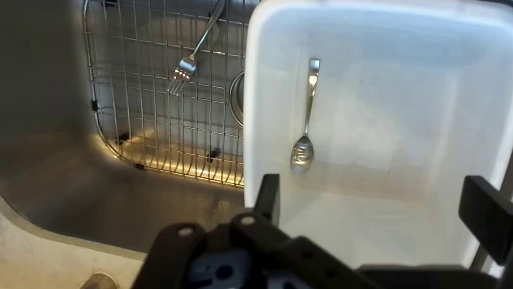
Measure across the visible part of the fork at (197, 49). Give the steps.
Actual size ≈ 19.4 cm
Edge pixels: (170, 93), (225, 5)
Apparent size = √((225 - 170)² + (93 - 5)²) = 104 px
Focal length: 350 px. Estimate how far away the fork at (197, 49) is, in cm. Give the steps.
Distance from the camera = focal length · actual size / apparent size = 350 · 19.4 / 104 = 65.3 cm
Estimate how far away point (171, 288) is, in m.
0.085
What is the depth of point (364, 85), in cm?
55.5
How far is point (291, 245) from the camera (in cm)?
9.5
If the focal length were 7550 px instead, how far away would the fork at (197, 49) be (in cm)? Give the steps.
Distance from the camera = focal length · actual size / apparent size = 7550 · 19.4 / 104 = 1408.4 cm
